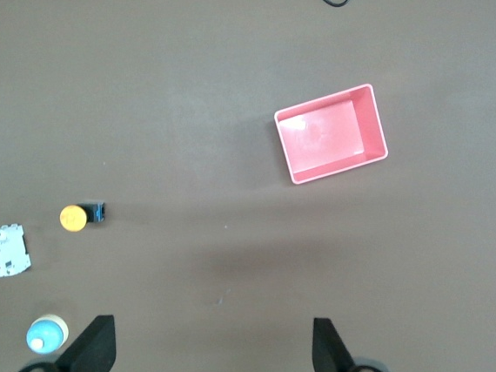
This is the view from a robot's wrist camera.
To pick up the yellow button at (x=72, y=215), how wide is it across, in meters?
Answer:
roughly 0.04 m
